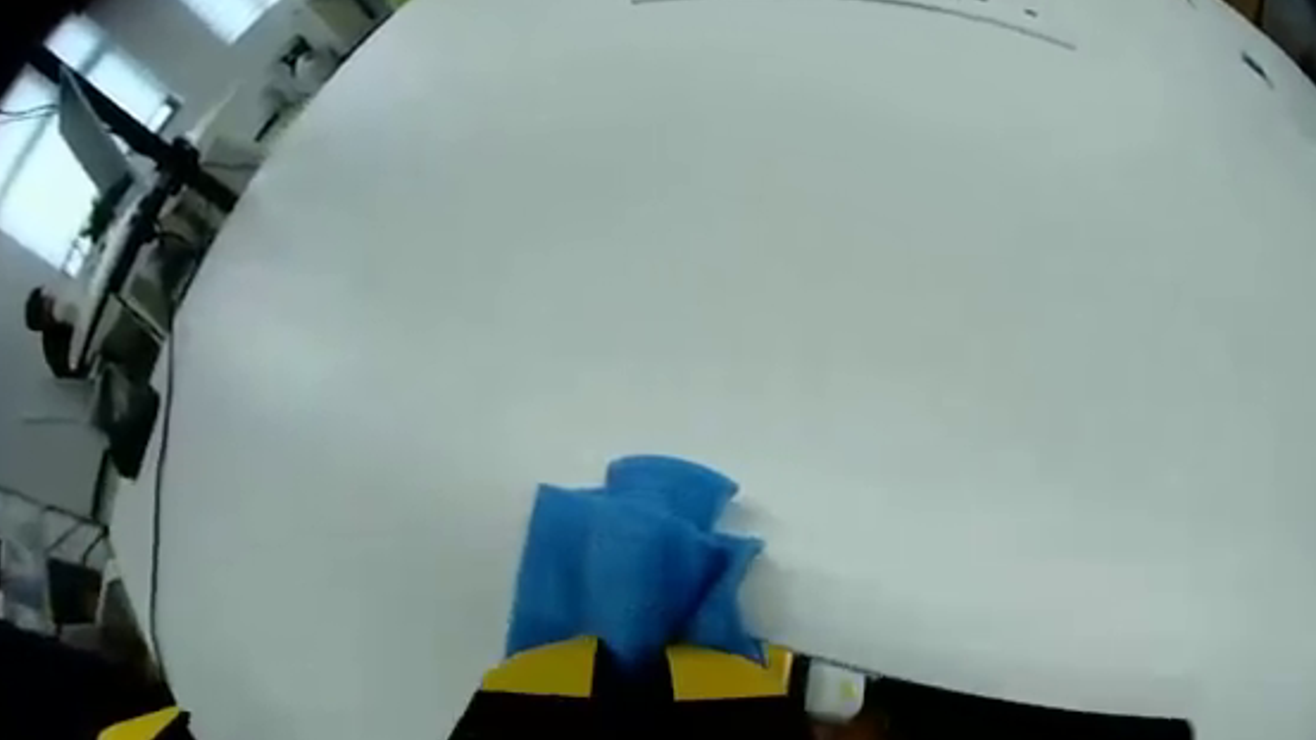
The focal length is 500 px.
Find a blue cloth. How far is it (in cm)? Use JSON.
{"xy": [629, 562], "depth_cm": 10.8}
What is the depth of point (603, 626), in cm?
10.5
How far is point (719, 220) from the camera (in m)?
0.173
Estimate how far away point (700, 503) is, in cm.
11.7
